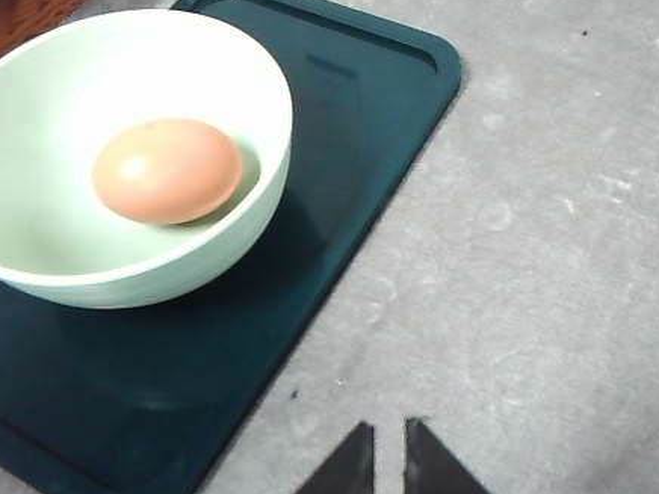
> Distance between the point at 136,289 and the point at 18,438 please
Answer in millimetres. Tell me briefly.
My estimate is 76 mm.
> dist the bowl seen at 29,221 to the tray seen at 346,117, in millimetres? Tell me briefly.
Looks like 145 mm.
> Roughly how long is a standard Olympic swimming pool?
50 metres
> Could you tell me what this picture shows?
A brown egg sits in a pale green bowl on a dark teal tray, which rests on a mottled grey surface.
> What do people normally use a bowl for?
It's normally used to hold, mix or serve food.
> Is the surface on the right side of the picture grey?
Yes, the surface on the right is a mottled grey.
